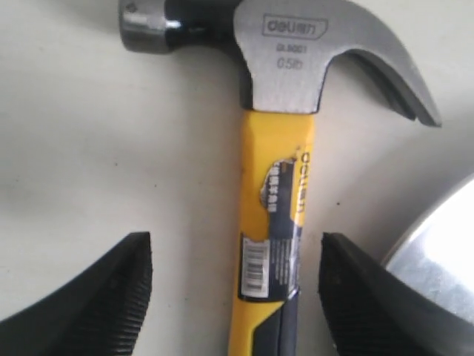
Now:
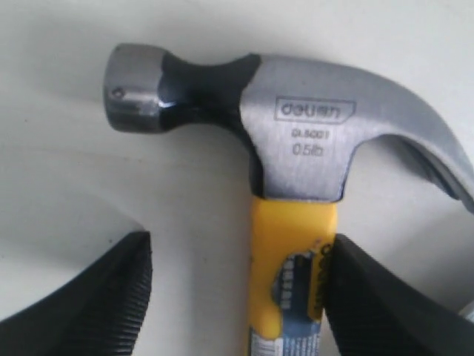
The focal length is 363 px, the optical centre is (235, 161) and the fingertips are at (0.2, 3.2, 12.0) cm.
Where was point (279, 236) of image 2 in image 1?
[266, 144]
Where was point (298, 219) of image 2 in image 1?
[282, 129]
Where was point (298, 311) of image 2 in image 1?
[282, 214]
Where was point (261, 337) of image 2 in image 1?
[251, 239]
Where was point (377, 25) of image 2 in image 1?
out of view
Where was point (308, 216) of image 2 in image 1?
[290, 126]
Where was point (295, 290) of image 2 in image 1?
[280, 194]
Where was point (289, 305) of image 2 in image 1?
[275, 208]
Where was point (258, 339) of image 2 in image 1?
[249, 242]
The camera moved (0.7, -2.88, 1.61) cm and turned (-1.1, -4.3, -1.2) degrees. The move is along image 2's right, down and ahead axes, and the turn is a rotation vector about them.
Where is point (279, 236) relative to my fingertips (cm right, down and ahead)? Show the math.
Match in image 1: (266, 144)
Lens distortion: small
Corrected for the turn = (266, 144) rotated by (1.1, 4.3, 1.2) degrees = (294, 138)
Parallax in y = 138 - 236 = -98 px
Pixels from centre = 138 - 161 = -23 px
Depth = (focal length * move down - pixels from centre * move ahead) / parallax = (363 * (-2.88) - (-23) * 1.61) / (-98) = (-1045.44 - (-37.03)) / (-98) = -1008.41 / (-98) = 10.3 cm
Right of the camera = (x - centre x) * depth / focal length = (279 - 235) * 10.3 / 363 = 1.2 cm
Down from the camera = (y - centre y) * depth / focal length = (236 - 161) * 10.3 / 363 = 2.1 cm
Offset = (right, down, depth) - fingertips = (1.2, 2.1, 10.3) - (0.2, 3.2, 12.0) = (1.0, -1.1, -1.7) cm
Between the fingers? maybe
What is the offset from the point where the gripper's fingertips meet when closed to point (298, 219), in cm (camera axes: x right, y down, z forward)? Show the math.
Match in image 1: (282, 129)
Lens distortion: small
Corrected for the turn = (282, 129) rotated by (1.1, 4.3, 1.2) degrees = (311, 123)
Parallax in y = 123 - 219 = -96 px
Pixels from centre = 123 - 161 = -38 px
Depth = (focal length * move down - pixels from centre * move ahead) / parallax = (363 * (-2.88) - (-38) * 1.61) / (-96) = (-1045.44 - (-61.18)) / (-96) = -984.26 / (-96) = 10.3 cm
Right of the camera = (x - centre x) * depth / focal length = (298 - 235) * 10.3 / 363 = 1.8 cm
Down from the camera = (y - centre y) * depth / focal length = (219 - 161) * 10.3 / 363 = 1.6 cm
Offset = (right, down, depth) - fingertips = (1.8, 1.6, 10.3) - (0.2, 3.2, 12.0) = (1.6, -1.6, -1.7) cm
Between the fingers? no
